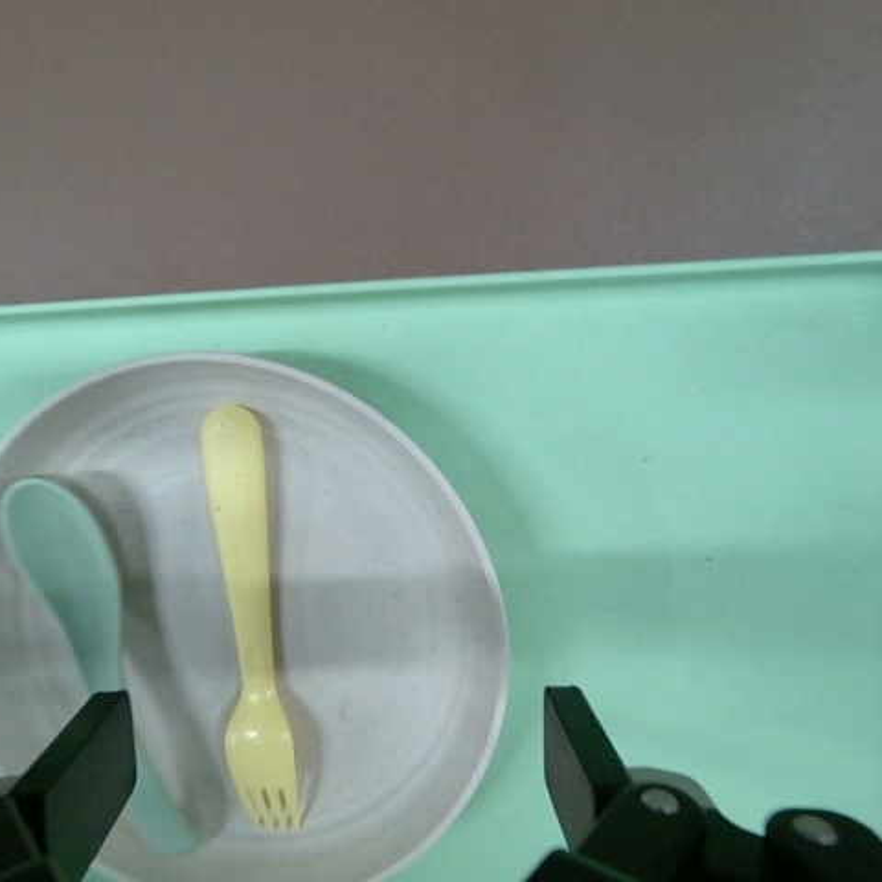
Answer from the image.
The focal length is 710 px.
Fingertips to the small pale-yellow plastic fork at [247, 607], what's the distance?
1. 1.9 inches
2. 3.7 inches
2
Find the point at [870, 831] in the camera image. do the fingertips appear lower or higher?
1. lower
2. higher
2
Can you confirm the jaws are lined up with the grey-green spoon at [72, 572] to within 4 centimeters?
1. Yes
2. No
2
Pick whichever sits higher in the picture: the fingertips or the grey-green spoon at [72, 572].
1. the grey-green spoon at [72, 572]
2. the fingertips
1
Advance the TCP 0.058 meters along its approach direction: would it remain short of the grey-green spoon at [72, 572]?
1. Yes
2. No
1
